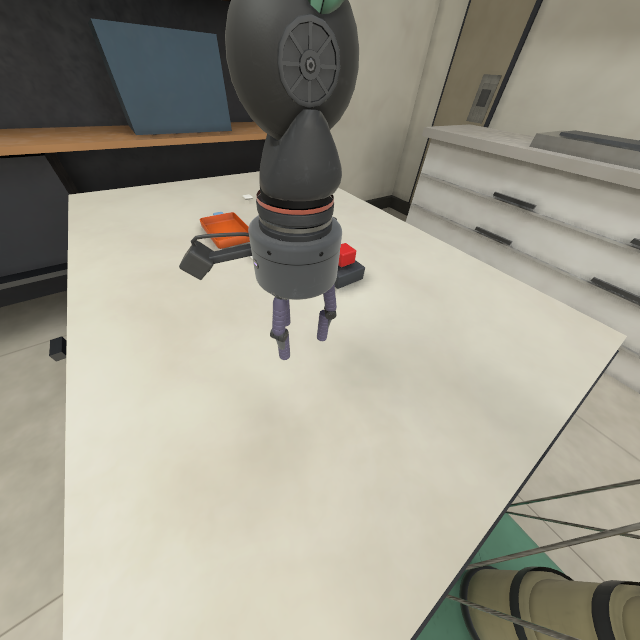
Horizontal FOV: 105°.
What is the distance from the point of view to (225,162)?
1647mm

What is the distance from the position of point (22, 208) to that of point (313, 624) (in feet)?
5.573

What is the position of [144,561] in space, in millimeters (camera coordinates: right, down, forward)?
(-197, 271, 275)

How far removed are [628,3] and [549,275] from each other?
147.1 cm

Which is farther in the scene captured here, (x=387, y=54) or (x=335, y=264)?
(x=387, y=54)

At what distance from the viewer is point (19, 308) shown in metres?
1.519

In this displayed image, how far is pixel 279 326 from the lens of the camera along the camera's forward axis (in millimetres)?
251

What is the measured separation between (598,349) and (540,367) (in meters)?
0.175

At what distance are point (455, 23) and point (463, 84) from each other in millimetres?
423

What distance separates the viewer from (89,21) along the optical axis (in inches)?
37.56

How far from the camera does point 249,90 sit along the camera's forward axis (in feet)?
0.439

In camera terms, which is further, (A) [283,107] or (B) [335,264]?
(B) [335,264]

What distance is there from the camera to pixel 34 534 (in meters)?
0.818

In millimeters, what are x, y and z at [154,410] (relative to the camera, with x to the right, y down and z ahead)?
(-265, 145, 393)

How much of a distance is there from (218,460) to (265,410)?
0.303 feet

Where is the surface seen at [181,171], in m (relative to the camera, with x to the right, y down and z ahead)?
(-0.872, -0.935, 1.542)

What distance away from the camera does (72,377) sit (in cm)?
42.5

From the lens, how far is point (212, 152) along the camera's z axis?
1.573 metres

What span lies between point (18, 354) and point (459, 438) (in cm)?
202.5

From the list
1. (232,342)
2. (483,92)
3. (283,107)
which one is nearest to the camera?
(283,107)

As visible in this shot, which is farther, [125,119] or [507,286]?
[125,119]

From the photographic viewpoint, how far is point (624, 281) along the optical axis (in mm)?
1227

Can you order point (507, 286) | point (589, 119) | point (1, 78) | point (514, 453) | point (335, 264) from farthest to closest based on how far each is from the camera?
point (589, 119) → point (1, 78) → point (507, 286) → point (514, 453) → point (335, 264)
